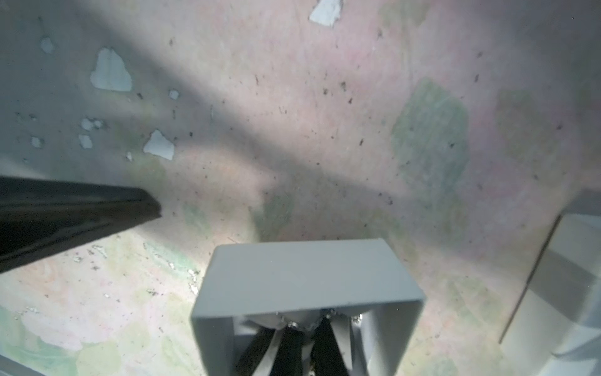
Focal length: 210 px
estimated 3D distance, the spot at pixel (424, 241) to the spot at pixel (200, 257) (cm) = 12
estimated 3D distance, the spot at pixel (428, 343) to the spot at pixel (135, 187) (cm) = 18
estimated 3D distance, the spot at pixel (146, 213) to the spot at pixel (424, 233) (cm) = 14
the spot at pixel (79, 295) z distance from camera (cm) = 15
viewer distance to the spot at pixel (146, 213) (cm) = 11
